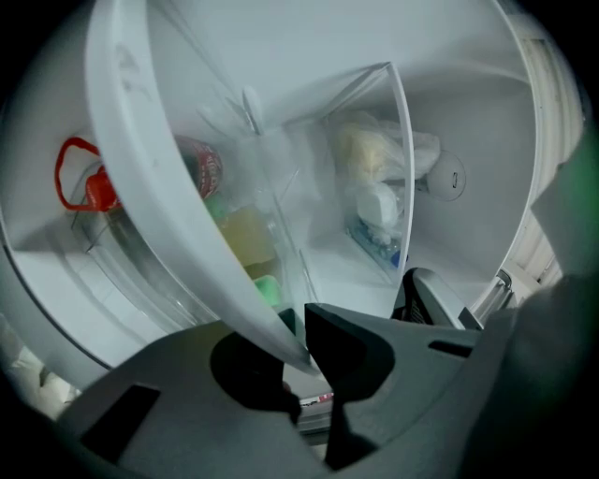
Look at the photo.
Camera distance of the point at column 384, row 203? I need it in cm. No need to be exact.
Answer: 26
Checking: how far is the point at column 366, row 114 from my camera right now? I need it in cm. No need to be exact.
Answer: 27
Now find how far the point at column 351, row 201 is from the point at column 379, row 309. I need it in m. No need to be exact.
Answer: 0.30
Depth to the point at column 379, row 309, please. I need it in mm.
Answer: 258
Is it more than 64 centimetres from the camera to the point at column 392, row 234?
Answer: No
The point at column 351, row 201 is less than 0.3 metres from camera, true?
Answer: No
